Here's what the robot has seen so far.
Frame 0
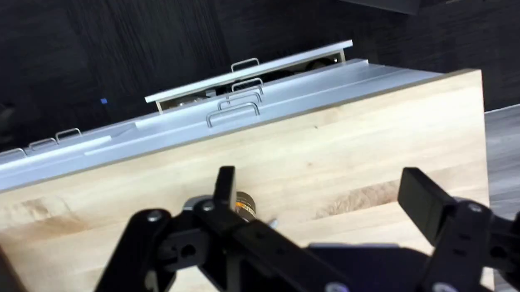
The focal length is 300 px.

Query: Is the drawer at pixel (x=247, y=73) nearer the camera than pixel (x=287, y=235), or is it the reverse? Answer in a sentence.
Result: Looking at the drawer at pixel (x=247, y=73) and pixel (x=287, y=235), what sits nearer the lens is pixel (x=287, y=235).
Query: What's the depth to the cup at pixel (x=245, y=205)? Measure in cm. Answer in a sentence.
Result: The cup at pixel (x=245, y=205) is at a depth of 50.3 cm.
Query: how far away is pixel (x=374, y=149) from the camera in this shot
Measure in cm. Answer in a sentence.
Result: The camera sees pixel (x=374, y=149) at a depth of 50.5 cm.
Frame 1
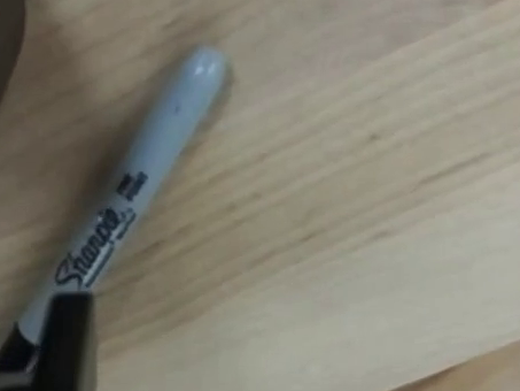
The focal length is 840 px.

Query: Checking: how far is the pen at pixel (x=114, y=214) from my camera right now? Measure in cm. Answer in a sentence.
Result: The pen at pixel (x=114, y=214) has a depth from the camera of 20.1 cm.
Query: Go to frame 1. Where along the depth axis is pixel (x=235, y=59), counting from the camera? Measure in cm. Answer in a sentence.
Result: The depth at pixel (x=235, y=59) is 20.1 cm.
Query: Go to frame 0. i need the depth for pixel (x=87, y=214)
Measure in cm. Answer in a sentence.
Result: The range from the camera to pixel (x=87, y=214) is 56.1 cm.
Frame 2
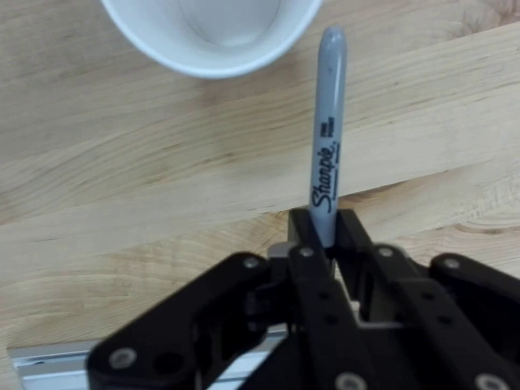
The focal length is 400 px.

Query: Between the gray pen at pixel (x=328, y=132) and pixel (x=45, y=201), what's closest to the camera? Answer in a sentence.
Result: Comparing how far the gray pen at pixel (x=328, y=132) and pixel (x=45, y=201) are from the camera, the nearer is the gray pen at pixel (x=328, y=132).
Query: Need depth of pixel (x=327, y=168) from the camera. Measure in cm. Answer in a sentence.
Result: The estimated depth of pixel (x=327, y=168) from the camera is 15.6 cm.
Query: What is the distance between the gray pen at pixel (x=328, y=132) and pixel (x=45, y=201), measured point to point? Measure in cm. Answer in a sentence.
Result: In the real scene, the gray pen at pixel (x=328, y=132) and pixel (x=45, y=201) are separated by 22.6 cm, point to point.
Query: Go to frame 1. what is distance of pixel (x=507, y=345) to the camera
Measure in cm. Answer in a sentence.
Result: The camera sees pixel (x=507, y=345) at a depth of 22.9 cm.
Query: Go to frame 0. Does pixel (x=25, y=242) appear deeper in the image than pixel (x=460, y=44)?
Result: Nope
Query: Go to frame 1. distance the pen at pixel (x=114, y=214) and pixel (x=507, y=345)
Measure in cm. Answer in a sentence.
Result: distance from the pen at pixel (x=114, y=214) to pixel (x=507, y=345) is roughly 11.0 cm
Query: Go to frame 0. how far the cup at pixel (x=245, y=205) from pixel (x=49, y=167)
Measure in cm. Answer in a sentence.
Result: The straight-line distance between the cup at pixel (x=245, y=205) and pixel (x=49, y=167) is 45.1 cm.
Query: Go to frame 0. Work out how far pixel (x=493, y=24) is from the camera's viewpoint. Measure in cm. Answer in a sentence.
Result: The range from the camera to pixel (x=493, y=24) is 125.3 cm.
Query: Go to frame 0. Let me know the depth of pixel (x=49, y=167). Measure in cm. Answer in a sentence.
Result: The depth at pixel (x=49, y=167) is 65.1 cm.
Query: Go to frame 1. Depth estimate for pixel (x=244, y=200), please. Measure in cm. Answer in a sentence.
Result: The range from the camera to pixel (x=244, y=200) is 21.2 cm.
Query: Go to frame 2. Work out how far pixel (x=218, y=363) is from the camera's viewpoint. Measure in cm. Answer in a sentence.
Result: The camera is separated from pixel (x=218, y=363) by 10.7 cm.
